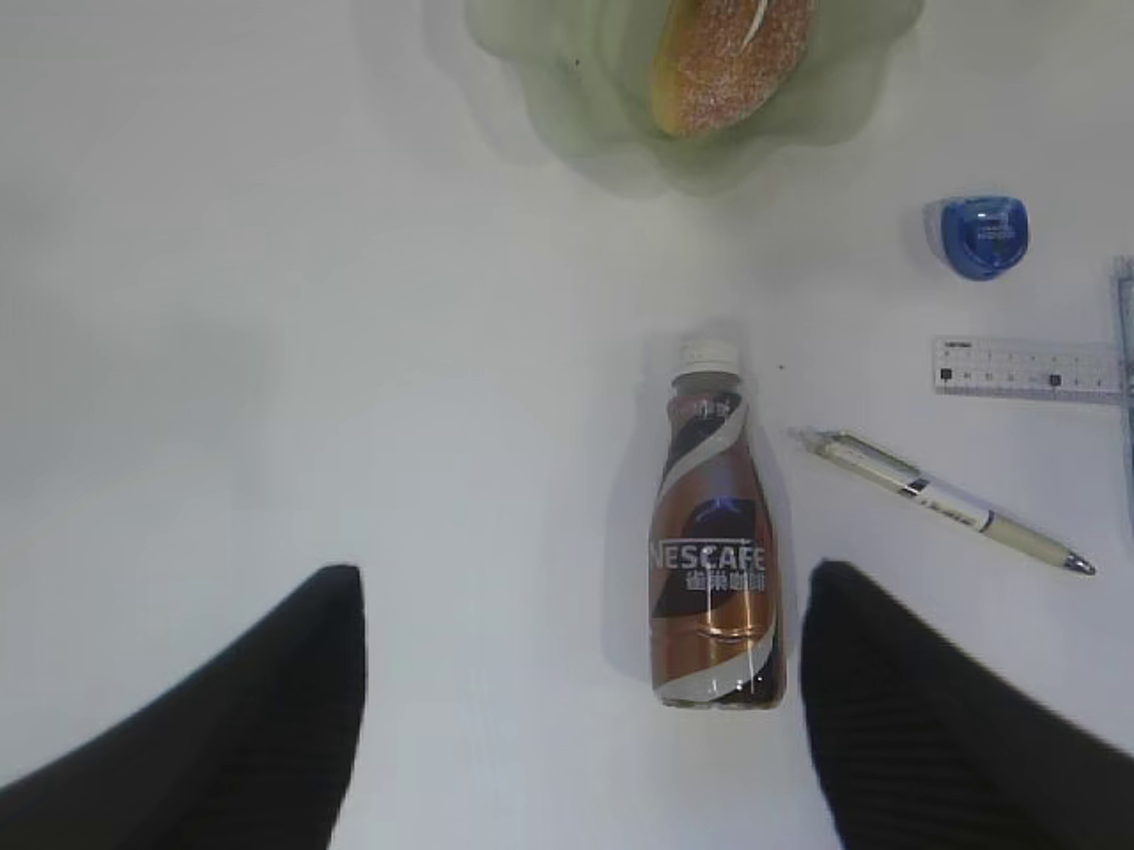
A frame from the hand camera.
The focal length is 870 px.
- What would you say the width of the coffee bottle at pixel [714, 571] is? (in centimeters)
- 5.2 centimeters
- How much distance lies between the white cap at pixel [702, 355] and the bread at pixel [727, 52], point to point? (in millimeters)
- 141 millimeters
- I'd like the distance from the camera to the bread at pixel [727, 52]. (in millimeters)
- 407 millimeters
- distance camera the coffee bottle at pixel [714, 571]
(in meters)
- 0.368 meters
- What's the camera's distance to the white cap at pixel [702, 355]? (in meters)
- 0.407 meters
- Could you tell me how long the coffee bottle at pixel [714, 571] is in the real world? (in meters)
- 0.162 meters
